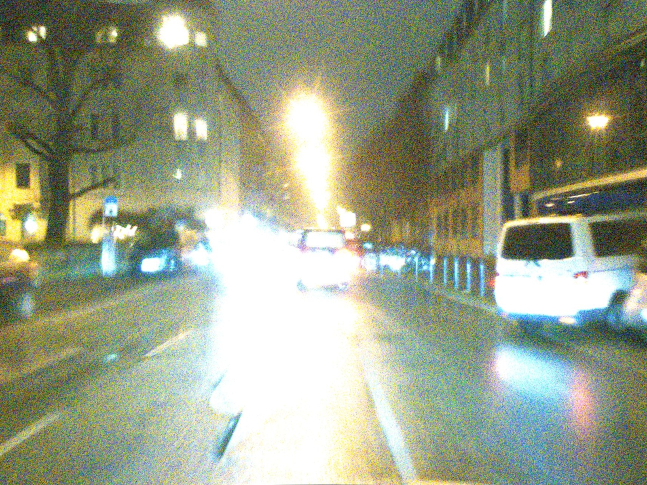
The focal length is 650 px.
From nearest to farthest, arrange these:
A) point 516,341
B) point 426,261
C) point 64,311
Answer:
point 516,341 < point 64,311 < point 426,261

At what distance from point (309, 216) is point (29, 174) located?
2650 centimetres

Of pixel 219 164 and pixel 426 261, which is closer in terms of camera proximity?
pixel 426 261

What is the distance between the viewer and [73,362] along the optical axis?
27.1 feet

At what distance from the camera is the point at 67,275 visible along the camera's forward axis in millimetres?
23589

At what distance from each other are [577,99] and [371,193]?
1334 centimetres

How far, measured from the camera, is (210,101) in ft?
168

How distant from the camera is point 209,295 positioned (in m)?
18.5

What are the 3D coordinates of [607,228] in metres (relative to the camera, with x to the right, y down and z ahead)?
(4.48, -0.22, 10.27)

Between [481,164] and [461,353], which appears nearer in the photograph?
[461,353]

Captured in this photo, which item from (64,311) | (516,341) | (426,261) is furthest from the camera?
(426,261)

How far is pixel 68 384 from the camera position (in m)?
6.82

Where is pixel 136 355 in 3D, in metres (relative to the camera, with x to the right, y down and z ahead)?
(-2.48, 1.44, 8.69)

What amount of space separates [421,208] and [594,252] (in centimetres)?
3577

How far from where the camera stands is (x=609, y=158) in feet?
74.4

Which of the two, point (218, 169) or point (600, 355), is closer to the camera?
point (600, 355)

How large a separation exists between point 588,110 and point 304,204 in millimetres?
16531

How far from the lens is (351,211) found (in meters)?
36.1

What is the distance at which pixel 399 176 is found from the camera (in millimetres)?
45167

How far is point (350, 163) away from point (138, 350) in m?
27.6

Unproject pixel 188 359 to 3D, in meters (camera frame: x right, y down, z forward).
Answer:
(-1.74, 1.44, 8.45)

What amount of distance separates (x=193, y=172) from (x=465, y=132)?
21.2 m

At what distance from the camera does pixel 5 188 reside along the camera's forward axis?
50.9 meters
